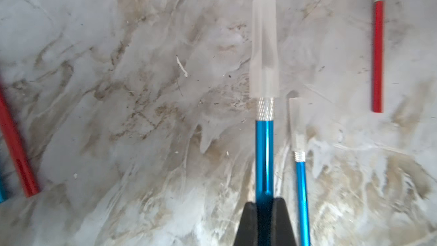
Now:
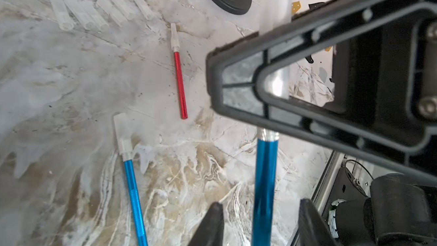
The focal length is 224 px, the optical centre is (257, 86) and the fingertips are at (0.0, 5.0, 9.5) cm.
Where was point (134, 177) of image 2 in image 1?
[305, 183]
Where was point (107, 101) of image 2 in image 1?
[283, 75]
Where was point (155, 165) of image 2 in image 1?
[330, 171]
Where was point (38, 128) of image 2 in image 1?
[219, 101]
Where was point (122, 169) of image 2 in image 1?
[292, 168]
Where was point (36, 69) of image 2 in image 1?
[219, 29]
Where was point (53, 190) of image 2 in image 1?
[229, 174]
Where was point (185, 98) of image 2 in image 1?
[382, 80]
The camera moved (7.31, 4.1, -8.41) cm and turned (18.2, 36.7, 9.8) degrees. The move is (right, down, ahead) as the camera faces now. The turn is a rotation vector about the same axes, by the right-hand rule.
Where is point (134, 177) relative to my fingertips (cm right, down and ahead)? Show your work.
In image 1: (305, 183)
Lens distortion: small
Without the rotation = (305, 183) rotated by (-18.2, -36.7, -9.8) degrees = (177, 296)
Parallax in y = 296 − 177 = 119 px
Pixels from centre = 296 − 86 = 210 px
Depth = (focal length × move down − pixels from centre × move ahead) ÷ parallax = (224 × 4.1 − 210 × (-8.41)) ÷ 119 = (918.4 − (-1766.1)) ÷ 119 = 2684.5 ÷ 119 = 22.6 cm
Right of the camera ≈ -12.4 cm
Down from the camera ≈ 8.6 cm
Offset = (right, down, depth) − fingertips = (-12.4, 8.6, 22.6) − (0.0, 5.0, 9.5) = (-12.4, 3.6, 13.1) cm
Is that point where the fingertips would close? no
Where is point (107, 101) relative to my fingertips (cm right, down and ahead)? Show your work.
In image 1: (283, 75)
Lens distortion: small
Without the rotation = (283, 75) rotated by (-18.2, -36.7, -9.8) degrees = (129, 163)
Parallax in y = 163 − 101 = 62 px
Pixels from centre = 163 − 86 = 77 px
Depth = (focal length × move down − pixels from centre × move ahead) ÷ parallax = (224 × 4.1 − 77 × (-8.41)) ÷ 62 = (918.4 − (-647.57)) ÷ 62 = 1565.97 ÷ 62 = 25.3 cm
Right of the camera ≈ -17.1 cm
Down from the camera ≈ 1.6 cm
Offset = (right, down, depth) − fingertips = (-17.1, 1.6, 25.3) − (0.0, 5.0, 9.5) = (-17.1, -3.4, 15.8) cm
Is that point where the fingertips would close? no
